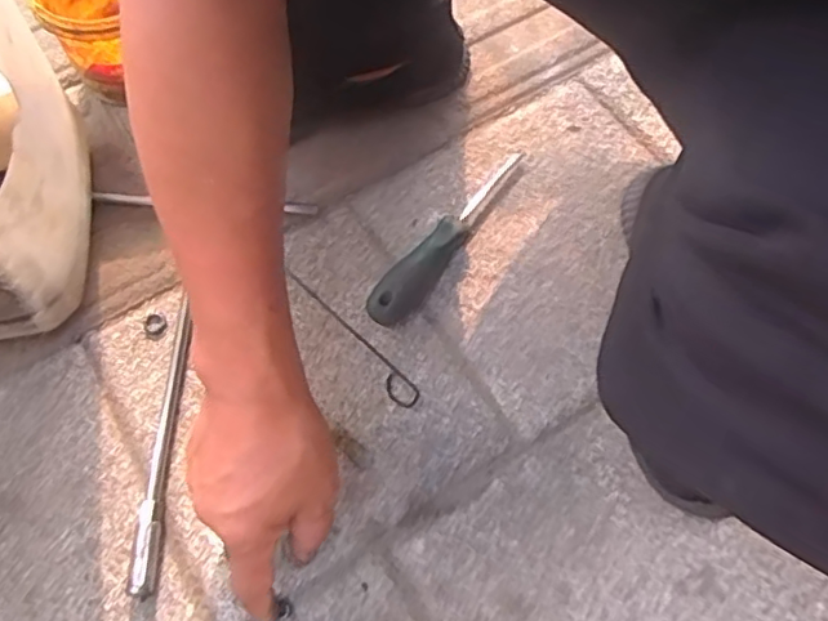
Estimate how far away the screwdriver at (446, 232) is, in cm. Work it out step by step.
Edges: (523, 154), (371, 319)
Physical size parallel to the image plane ≈ 18.5 cm
Size in the image = √((523 − 371)² + (319 − 154)²) = 224 px
Focal length ≈ 720 px
Depth = focal length × physical size / size in the image = 720 × 18.5 / 224 = 59.5 cm
